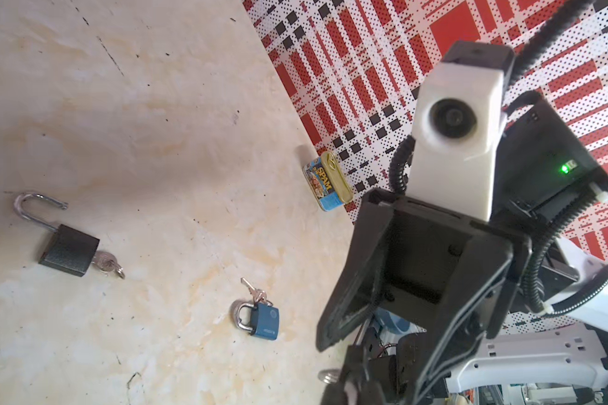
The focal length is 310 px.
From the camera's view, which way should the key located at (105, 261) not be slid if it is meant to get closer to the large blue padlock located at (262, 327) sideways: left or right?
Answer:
Left
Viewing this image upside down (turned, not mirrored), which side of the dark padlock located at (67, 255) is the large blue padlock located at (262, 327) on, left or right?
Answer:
Left
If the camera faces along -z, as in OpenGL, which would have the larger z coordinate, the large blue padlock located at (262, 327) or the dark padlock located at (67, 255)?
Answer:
The dark padlock
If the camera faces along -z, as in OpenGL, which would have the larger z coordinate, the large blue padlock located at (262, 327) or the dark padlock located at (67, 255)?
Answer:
The dark padlock
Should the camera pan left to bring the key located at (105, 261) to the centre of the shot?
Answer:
Yes
